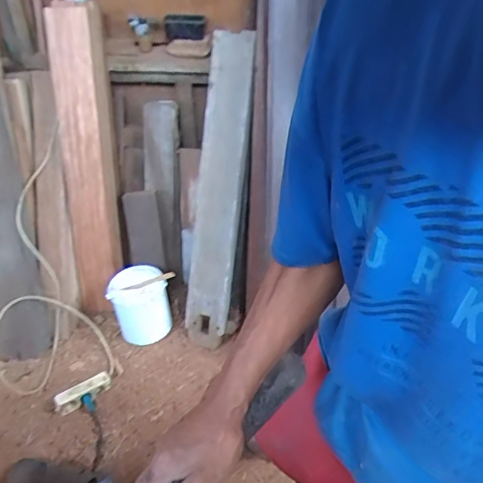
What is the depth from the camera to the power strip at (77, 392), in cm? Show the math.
Edges: (55, 408), (111, 378)
True span across the view: about 18.1 cm
Apparent span = sqrt((111 - 55)^2 + (408 - 378)^2) = 64 px
Focal length: about 450 px
Depth = focal length * true span / apparent span = 450 * 18.1 / 64 = 127.3 cm
